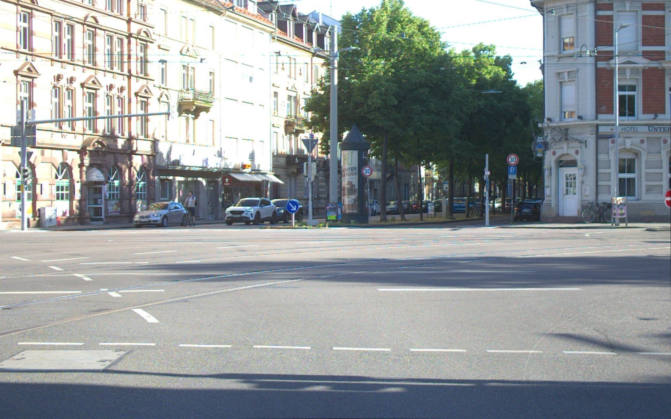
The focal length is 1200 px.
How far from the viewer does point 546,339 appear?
11904 millimetres

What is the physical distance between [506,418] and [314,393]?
1476 mm

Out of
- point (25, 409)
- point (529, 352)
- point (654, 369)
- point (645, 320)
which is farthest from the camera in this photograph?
point (645, 320)

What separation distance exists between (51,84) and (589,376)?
186 ft

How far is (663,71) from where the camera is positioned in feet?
189

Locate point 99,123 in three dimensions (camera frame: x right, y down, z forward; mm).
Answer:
(-13454, -4654, 68779)

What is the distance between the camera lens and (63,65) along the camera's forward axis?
64721 mm

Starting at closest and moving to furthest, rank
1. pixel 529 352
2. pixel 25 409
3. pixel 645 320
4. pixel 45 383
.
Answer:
pixel 25 409
pixel 45 383
pixel 529 352
pixel 645 320

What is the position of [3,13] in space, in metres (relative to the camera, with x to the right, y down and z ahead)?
(-16.19, -9.37, 58.84)

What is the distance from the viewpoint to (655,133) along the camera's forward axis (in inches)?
2262

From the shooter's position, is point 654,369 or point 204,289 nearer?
point 654,369

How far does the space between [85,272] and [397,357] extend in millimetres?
10568

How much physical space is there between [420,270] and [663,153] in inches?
1563

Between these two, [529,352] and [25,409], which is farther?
[529,352]

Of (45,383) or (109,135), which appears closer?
(45,383)

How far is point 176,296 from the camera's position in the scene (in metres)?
15.6

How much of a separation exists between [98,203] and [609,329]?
59.3 m

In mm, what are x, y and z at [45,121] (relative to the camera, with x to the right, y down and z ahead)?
(-13998, -4039, 58222)

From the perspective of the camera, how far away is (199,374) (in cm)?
930

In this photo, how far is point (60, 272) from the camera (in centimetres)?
2018

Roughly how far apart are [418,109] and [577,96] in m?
14.6

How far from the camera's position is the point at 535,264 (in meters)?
22.4

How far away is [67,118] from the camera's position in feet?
190
